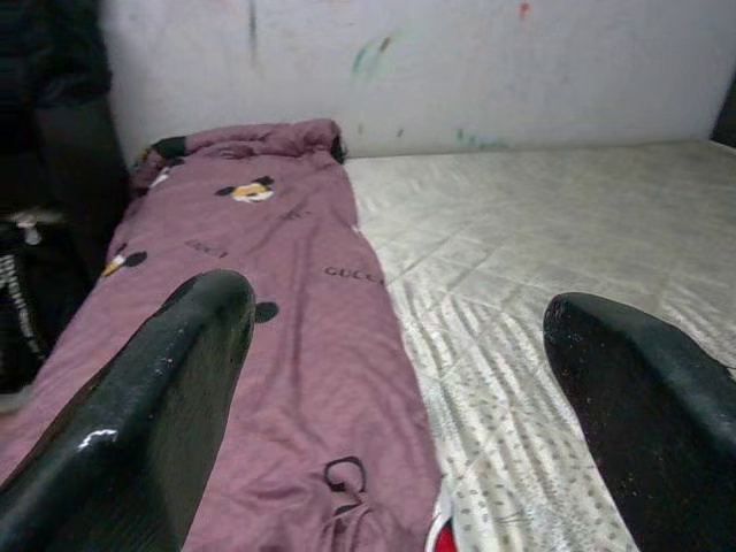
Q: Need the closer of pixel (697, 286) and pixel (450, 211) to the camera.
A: pixel (697, 286)
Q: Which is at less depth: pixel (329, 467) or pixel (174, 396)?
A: pixel (174, 396)
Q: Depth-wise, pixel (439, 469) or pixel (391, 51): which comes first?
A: pixel (439, 469)
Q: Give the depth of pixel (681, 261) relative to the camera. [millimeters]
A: about 878 mm
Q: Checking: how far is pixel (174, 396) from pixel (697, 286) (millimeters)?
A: about 944 mm
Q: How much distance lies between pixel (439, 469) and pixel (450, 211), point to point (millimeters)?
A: about 696 mm
